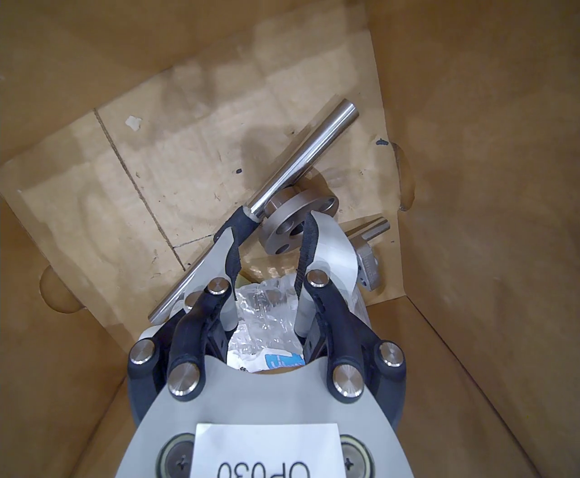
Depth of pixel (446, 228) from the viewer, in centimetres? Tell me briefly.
The distance from the camera to pixel (446, 228) is 10.5 centimetres.
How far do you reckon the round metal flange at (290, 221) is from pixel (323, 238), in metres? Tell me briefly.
Pixel (323, 238) lies at a distance from the round metal flange at (290, 221) of about 0.036 metres.
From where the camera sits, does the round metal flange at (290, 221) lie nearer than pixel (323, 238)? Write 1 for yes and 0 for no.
0
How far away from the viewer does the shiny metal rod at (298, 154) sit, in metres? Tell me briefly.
The camera sees the shiny metal rod at (298, 154) at a depth of 0.134 metres.
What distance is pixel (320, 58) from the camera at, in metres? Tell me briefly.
Pixel (320, 58) lies at roughly 0.120 metres from the camera.
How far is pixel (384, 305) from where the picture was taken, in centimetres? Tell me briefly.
Relative to the camera, pixel (384, 305) sits at a depth of 18.6 centimetres.
